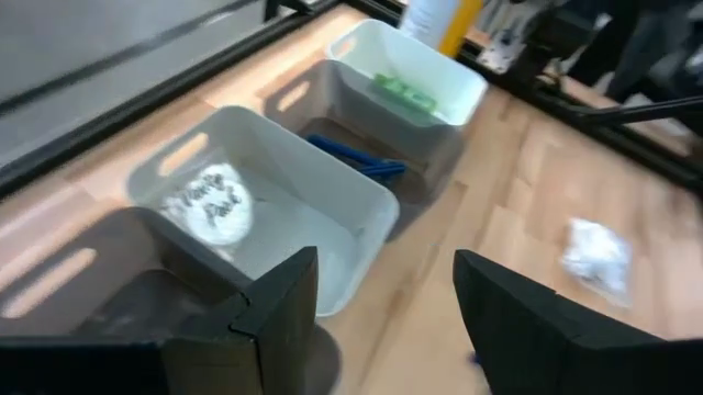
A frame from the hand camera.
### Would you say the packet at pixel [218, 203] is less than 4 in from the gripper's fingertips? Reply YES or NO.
NO

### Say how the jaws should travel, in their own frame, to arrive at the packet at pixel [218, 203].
5.3 in to the left, 2.2 in down, 8.0 in forward

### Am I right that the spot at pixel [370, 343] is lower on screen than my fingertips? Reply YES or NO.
YES

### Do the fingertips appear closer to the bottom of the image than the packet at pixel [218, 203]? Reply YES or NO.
YES

